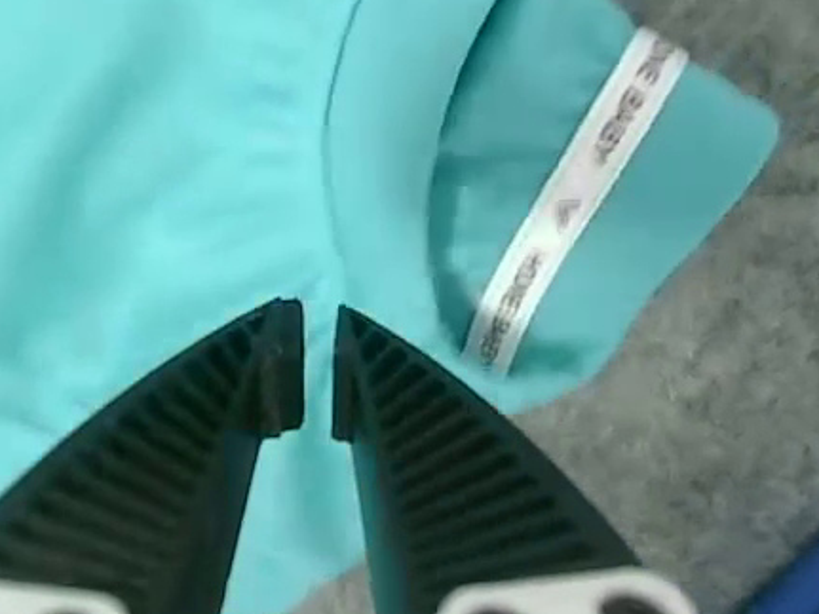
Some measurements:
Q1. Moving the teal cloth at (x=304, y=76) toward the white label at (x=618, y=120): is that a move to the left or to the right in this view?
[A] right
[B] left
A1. A

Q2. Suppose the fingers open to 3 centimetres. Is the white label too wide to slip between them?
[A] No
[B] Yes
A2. A

